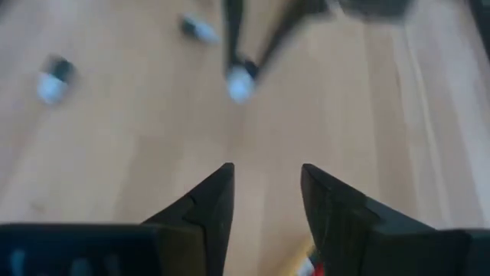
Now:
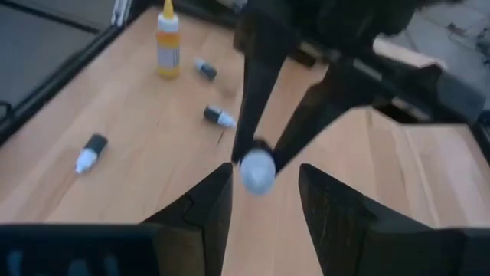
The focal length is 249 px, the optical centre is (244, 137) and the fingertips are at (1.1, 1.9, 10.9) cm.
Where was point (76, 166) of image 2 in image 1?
[40, 95]
